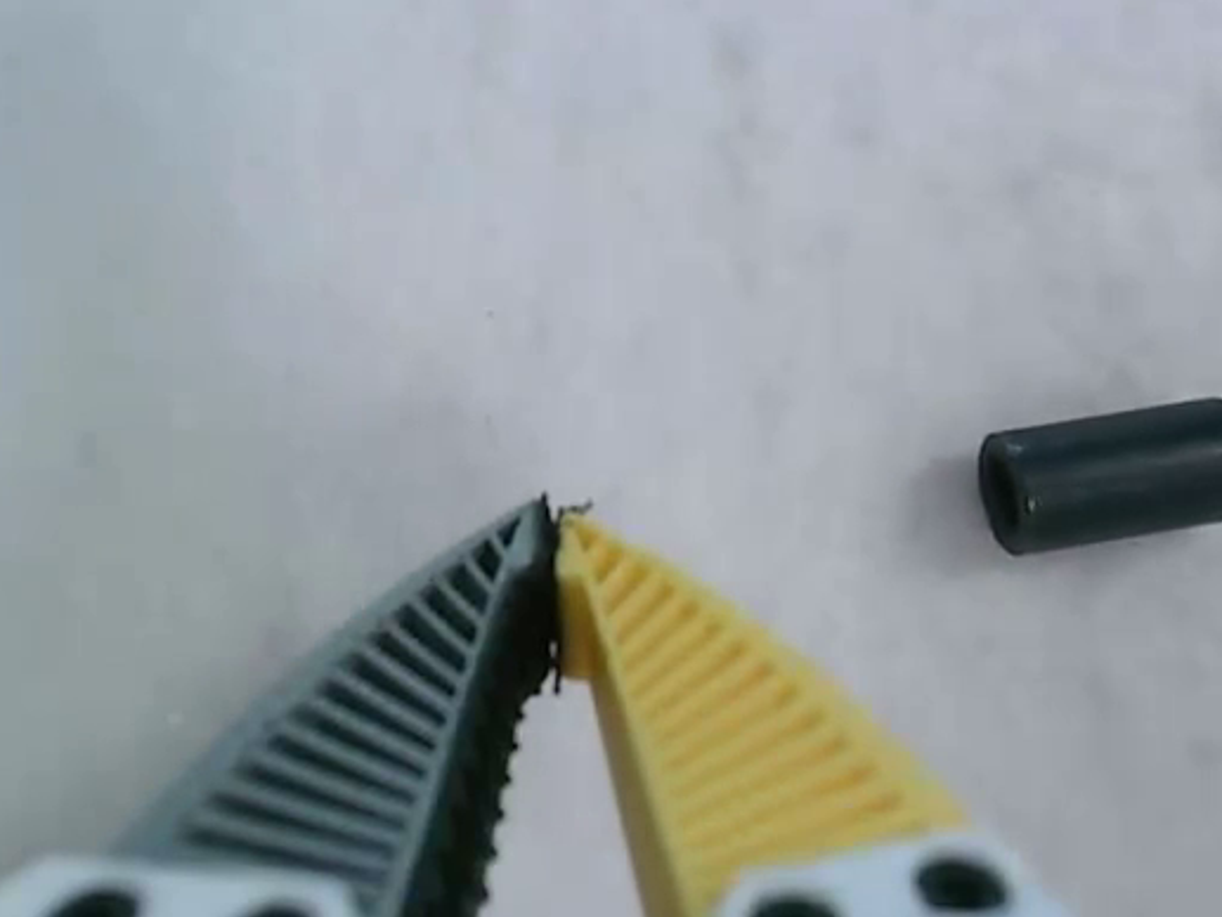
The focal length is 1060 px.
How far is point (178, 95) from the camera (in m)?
0.191
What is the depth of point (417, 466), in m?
0.170
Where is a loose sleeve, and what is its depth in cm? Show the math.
Position in the image: (1121, 473)
Opposite edges: (1110, 413), (1130, 537)
Apparent span = √((1130 - 1110)² + (537 - 413)²) = 126 px
Actual span ≈ 1.8 cm
Distance from the camera = focal length × actual span / apparent span = 1060 × 1.8 / 126 = 15.1 cm
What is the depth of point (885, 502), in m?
0.168
